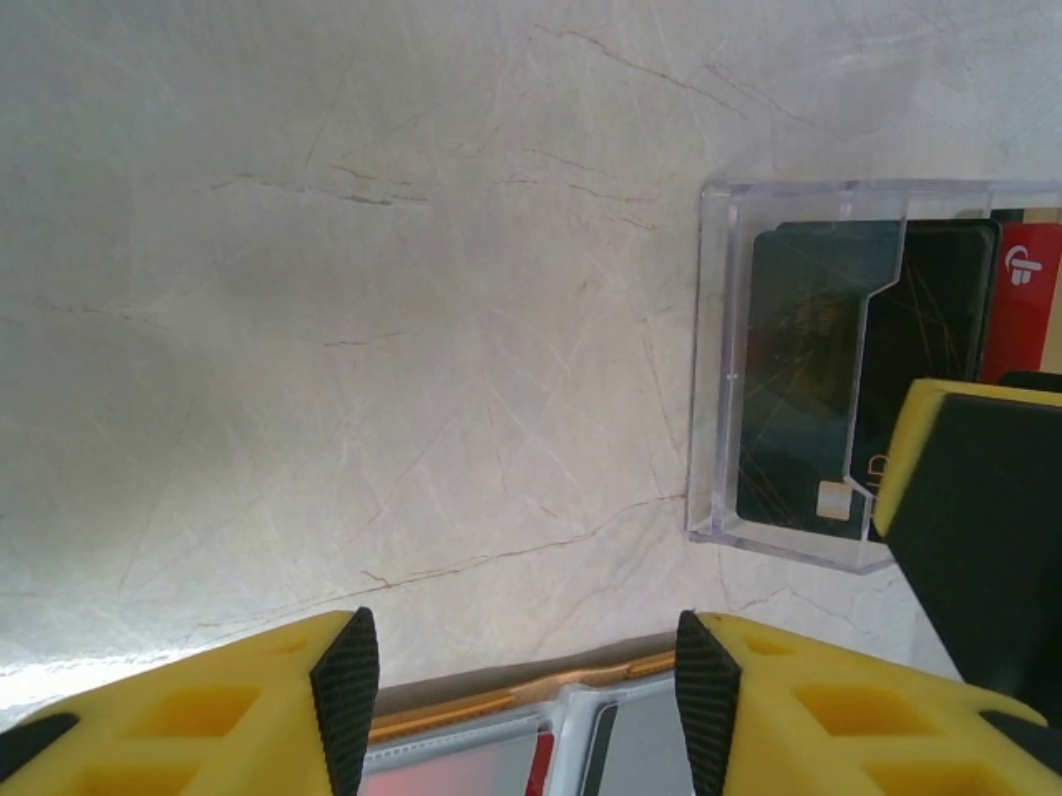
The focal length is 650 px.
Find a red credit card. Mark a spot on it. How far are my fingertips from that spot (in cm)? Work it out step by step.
Where the fingertips would meet: pixel (527, 646), depth ≈ 9.3 cm
Red credit card: pixel (1031, 252), depth ≈ 16.5 cm
Ahead = object depth - fingertip depth = 16.5 - 9.3 = 7.2 cm
Right of the fingertips ≈ 13.0 cm
Down from the fingertips ≈ -7.3 cm
Total distance = √(ahead² + right² + down²) = √(7.2² + 13.0² + (-7.3)²) = 16.6 cm
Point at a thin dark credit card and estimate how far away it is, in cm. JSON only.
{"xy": [926, 324], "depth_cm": 16.0}
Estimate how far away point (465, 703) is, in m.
0.16
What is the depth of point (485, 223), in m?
0.14
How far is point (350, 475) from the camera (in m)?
0.13
